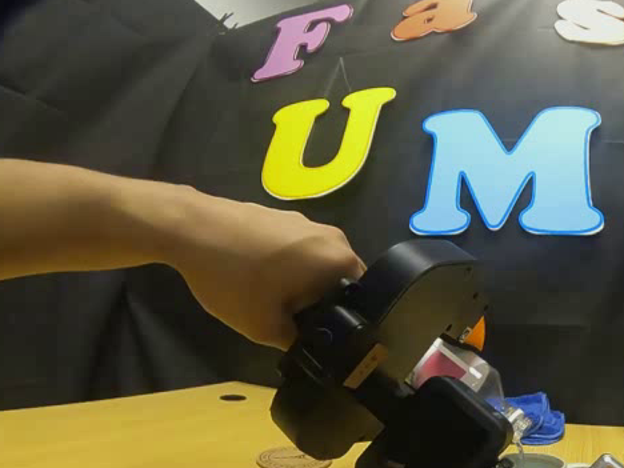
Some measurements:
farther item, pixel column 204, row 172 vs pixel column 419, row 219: pixel column 204, row 172
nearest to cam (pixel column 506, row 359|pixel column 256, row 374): pixel column 506, row 359
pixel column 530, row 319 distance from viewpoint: 25 inches
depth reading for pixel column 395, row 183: 33 inches
